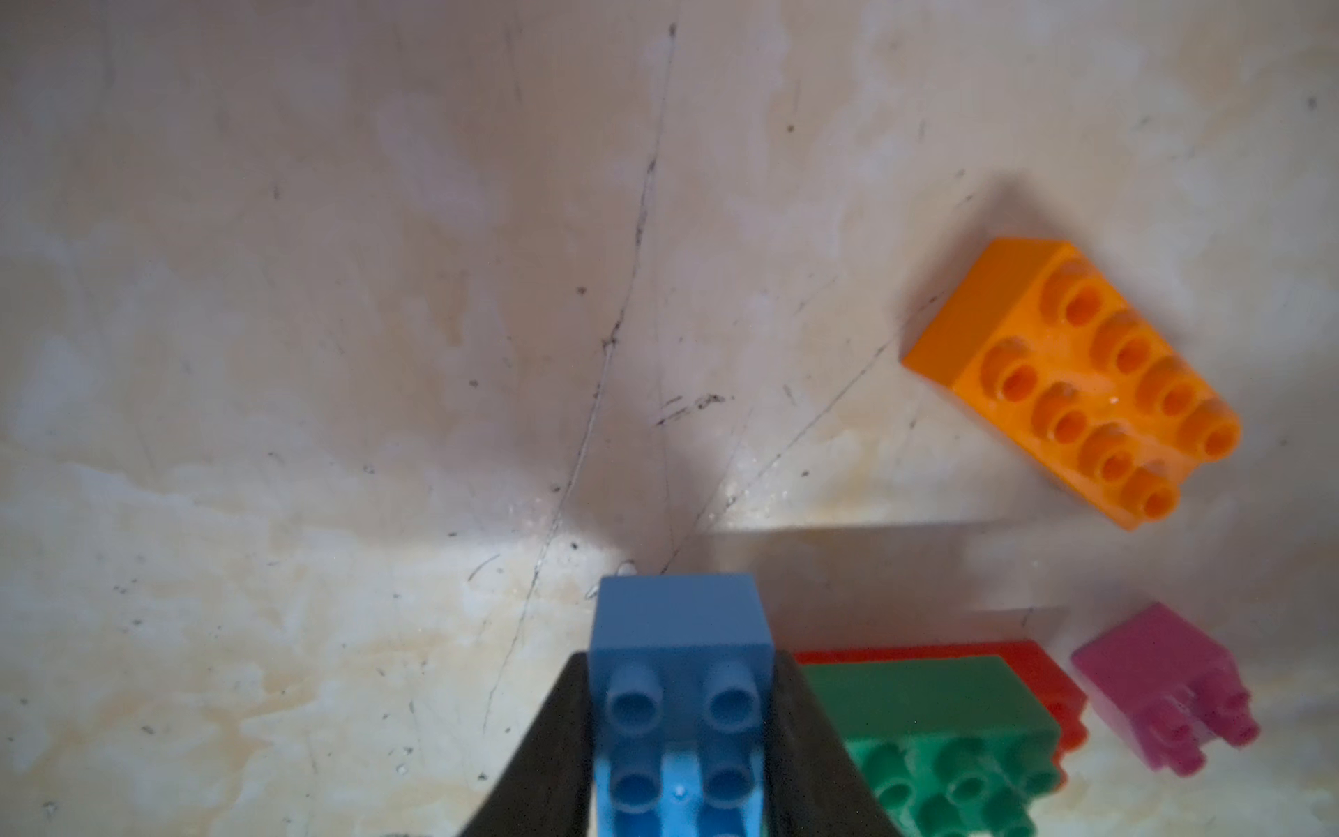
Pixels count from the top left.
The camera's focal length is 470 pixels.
After rotating the photo 90 degrees clockwise, is the blue brick seen at <681, 637> higher or lower than the green brick seen at <950, 736>?
higher
In the camera's image, would moving the green brick seen at <950, 736> straight to the right head it toward the blue brick seen at <681, 637>?
no
In top-left-origin pixel coordinates, would checking whether the y of the orange brick seen at <1039, 344> is below the y of the blue brick seen at <681, 637> numerically return true?
yes
